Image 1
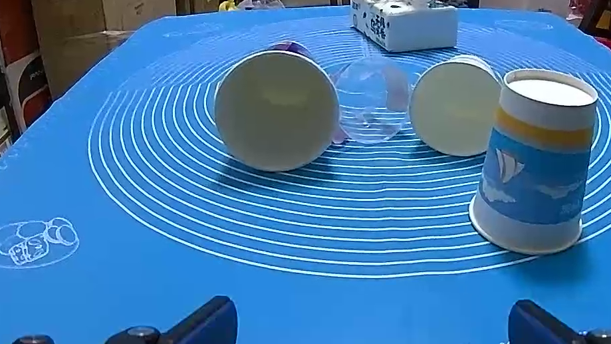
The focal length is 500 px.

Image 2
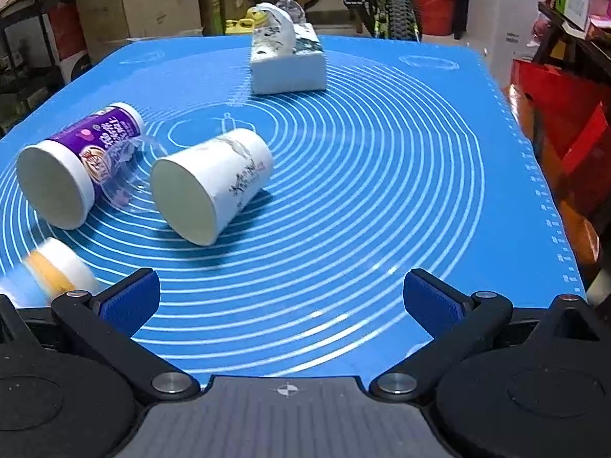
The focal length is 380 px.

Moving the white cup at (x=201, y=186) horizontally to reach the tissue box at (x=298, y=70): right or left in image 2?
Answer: right
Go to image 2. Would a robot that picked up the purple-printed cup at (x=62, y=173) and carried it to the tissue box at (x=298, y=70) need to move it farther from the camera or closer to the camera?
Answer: farther
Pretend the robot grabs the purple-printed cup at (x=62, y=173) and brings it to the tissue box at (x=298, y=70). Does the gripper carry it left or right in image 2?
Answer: right
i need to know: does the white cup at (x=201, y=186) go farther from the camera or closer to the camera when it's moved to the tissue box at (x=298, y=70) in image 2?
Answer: farther
